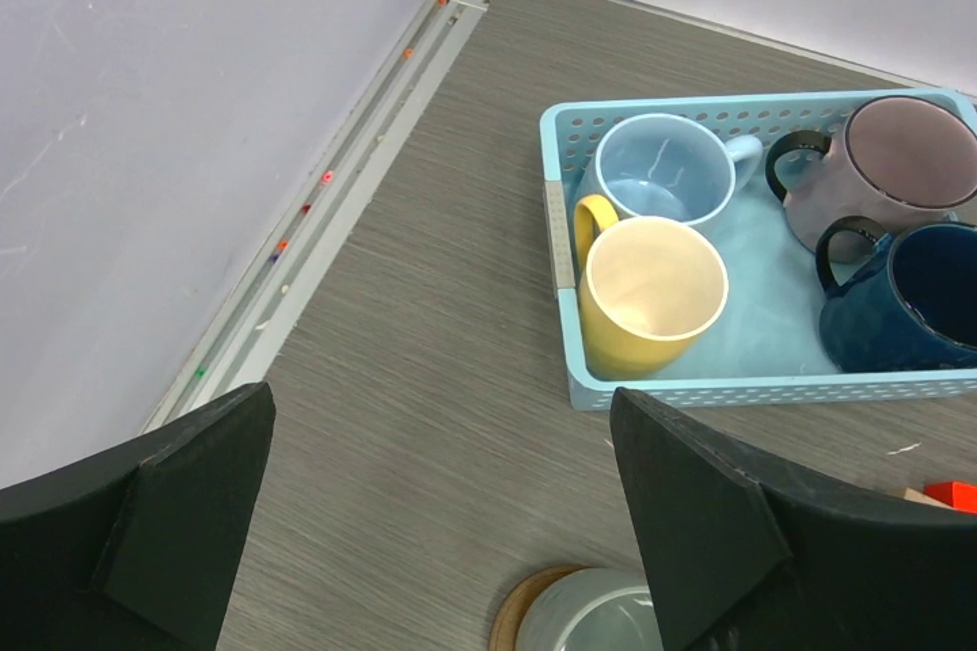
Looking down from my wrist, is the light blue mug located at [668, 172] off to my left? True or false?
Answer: false
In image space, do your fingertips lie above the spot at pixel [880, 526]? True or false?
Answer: true
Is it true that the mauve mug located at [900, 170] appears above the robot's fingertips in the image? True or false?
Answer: true
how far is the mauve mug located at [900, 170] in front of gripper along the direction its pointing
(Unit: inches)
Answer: around 9.3in
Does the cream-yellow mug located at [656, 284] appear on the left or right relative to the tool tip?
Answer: right
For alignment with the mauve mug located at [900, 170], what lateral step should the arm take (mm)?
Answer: right 296mm
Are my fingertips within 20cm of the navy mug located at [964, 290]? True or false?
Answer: false
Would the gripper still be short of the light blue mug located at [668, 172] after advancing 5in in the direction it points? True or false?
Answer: true
